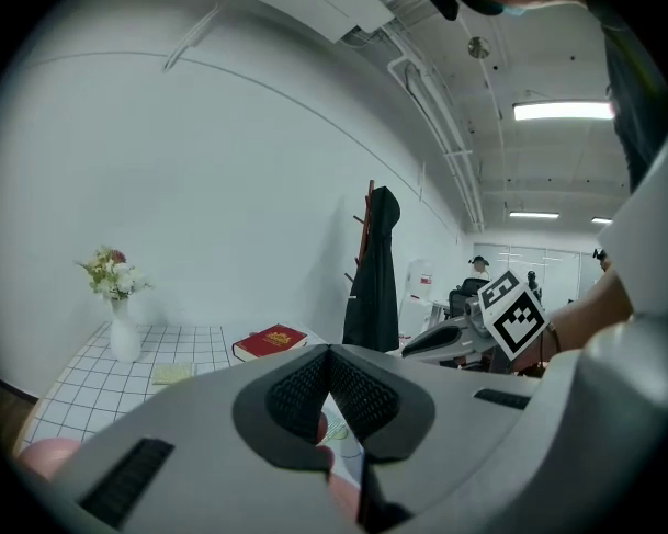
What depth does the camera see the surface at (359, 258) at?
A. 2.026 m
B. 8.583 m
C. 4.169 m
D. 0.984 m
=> D
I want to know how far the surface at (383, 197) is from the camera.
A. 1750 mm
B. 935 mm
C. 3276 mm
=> B
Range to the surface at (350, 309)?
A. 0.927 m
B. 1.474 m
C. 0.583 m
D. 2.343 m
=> A
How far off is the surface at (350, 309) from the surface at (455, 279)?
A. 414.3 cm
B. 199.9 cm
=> A
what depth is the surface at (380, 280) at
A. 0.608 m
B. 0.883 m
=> B
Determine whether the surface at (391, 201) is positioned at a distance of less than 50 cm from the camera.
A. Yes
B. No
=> B
